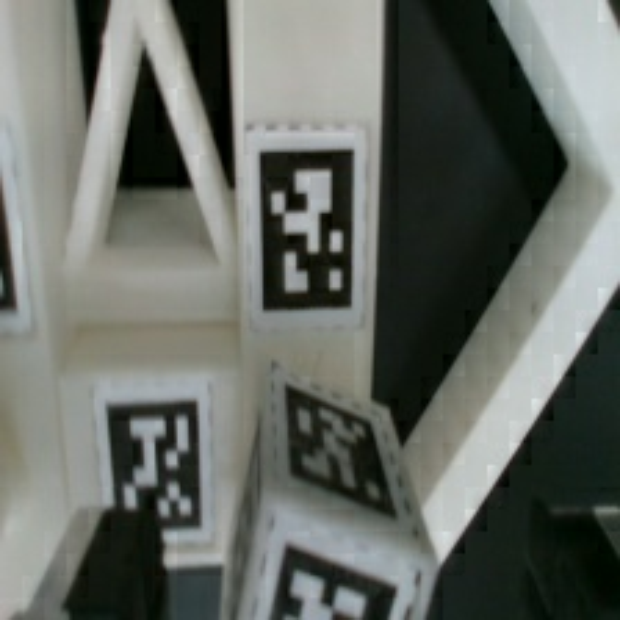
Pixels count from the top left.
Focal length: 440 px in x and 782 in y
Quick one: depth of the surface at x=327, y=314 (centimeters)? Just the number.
9.8

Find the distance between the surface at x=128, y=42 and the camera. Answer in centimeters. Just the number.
9.3

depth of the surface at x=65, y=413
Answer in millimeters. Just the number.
96

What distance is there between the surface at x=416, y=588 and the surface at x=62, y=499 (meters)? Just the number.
0.079

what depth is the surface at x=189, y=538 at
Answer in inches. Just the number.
4.2

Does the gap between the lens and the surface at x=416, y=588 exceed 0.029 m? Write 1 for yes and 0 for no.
1

